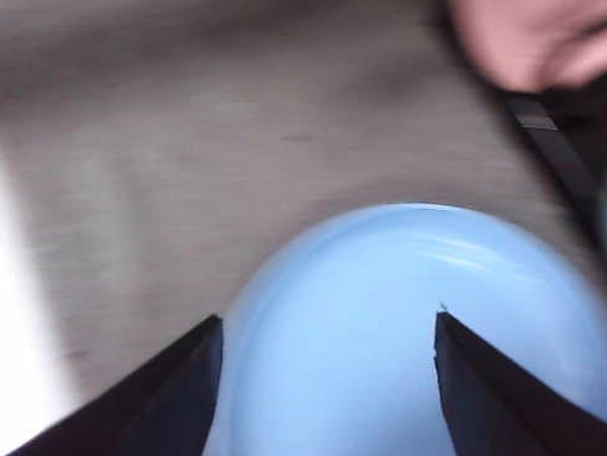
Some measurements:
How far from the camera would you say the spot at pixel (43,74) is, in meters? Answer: It's about 0.326 meters away.
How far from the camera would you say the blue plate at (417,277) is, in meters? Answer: It's about 0.307 meters away.
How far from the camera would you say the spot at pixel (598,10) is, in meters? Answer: It's about 0.278 meters away.
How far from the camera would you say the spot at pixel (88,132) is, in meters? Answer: It's about 0.318 meters away.
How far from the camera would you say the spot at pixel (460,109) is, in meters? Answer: It's about 0.344 meters away.
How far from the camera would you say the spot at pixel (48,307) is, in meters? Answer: It's about 0.286 meters away.
